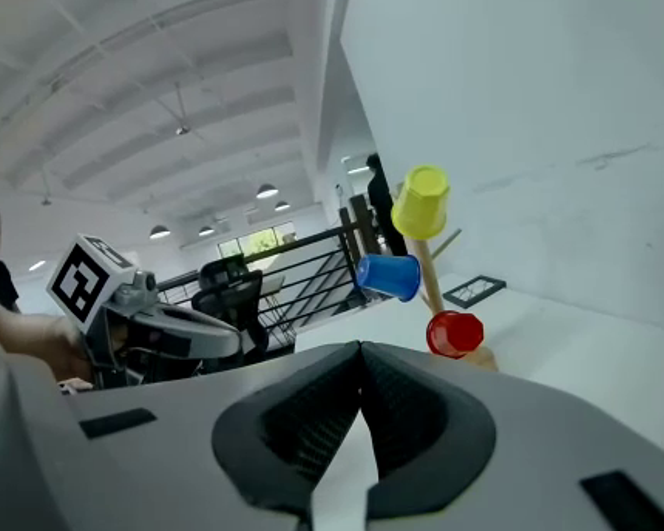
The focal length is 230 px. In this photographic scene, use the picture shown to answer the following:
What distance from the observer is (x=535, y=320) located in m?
0.374

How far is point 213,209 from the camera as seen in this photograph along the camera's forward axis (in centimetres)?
501.2

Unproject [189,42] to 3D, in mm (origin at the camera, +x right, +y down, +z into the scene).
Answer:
(-1728, -2393, 1740)

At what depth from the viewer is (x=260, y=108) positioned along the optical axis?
3.511 meters

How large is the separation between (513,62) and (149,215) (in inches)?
266.58

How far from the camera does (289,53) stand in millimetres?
2348

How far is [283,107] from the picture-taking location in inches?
143.52

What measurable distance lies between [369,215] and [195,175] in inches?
177.28

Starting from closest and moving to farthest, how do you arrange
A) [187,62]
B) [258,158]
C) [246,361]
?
1. [246,361]
2. [187,62]
3. [258,158]

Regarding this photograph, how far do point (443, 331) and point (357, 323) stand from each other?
0.459m

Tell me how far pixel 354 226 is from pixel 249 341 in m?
1.414

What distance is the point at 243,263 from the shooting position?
147.1 centimetres

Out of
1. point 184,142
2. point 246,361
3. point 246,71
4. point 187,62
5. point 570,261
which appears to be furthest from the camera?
point 184,142

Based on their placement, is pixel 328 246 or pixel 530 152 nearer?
pixel 530 152

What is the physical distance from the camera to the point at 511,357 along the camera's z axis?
33.0 cm

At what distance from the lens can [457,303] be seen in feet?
1.914

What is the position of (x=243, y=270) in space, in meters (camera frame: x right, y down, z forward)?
(-0.564, 0.041, 1.469)

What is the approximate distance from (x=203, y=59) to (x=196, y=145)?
220.7cm

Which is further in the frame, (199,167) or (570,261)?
(199,167)

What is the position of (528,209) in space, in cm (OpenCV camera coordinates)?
(42.6, -11.2, 39.0)

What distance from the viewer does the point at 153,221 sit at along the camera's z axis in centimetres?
501.3

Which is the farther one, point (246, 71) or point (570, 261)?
point (246, 71)

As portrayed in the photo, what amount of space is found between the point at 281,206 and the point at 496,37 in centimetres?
490.6
